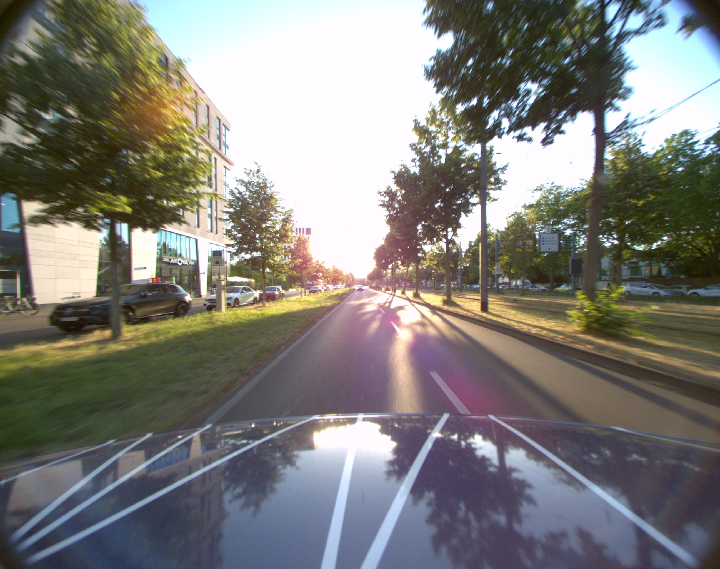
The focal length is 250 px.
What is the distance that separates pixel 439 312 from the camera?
44.4 ft

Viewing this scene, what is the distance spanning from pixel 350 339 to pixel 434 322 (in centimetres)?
457

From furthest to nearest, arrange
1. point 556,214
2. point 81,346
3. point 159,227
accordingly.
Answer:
point 556,214
point 159,227
point 81,346

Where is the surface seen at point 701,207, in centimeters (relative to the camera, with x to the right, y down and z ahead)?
(2670, -621, 1983)

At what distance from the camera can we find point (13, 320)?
37.3ft

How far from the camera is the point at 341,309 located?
1663cm

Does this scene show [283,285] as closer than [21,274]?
No

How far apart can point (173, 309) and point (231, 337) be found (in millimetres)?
5477

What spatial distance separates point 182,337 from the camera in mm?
7362

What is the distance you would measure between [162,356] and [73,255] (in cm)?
1893

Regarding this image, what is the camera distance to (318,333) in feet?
28.4

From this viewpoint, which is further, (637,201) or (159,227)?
(637,201)

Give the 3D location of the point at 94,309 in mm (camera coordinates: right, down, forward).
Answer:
(-8427, 702, 7993)

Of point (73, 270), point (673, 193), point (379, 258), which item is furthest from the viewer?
point (379, 258)

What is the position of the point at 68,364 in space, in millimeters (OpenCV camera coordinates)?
(-5681, 1496, 4899)

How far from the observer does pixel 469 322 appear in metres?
9.79

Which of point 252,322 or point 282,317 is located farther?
point 282,317

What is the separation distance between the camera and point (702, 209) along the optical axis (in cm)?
2022

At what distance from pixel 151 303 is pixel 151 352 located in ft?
17.3

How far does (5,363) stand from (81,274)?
1778 cm

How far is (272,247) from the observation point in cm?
1566

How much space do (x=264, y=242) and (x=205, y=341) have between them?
31.5ft

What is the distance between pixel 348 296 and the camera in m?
34.5
